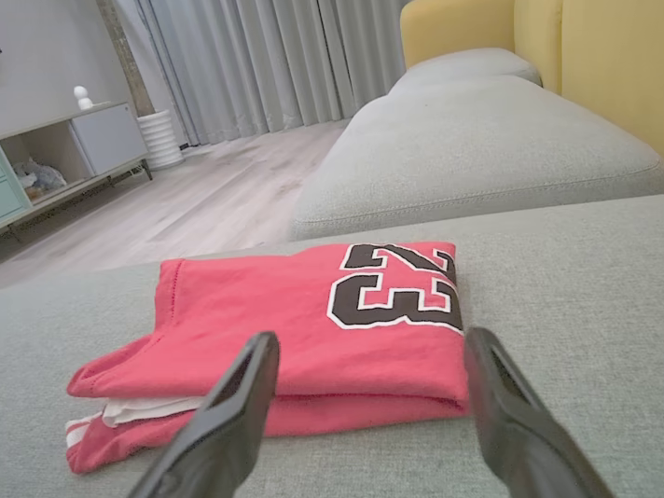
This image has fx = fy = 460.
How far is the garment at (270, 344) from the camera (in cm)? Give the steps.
Physical size ≈ 21.4 cm
Endpoints: (76, 373), (461, 316)
Apparent size = √((461 - 76)² + (373 - 316)²) = 389 px
Distance from the camera = focal length × physical size / apparent size = 460 × 21.4 / 389 = 25.3 cm
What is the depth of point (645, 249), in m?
0.313
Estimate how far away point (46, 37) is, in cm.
263.6
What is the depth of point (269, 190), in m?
2.163
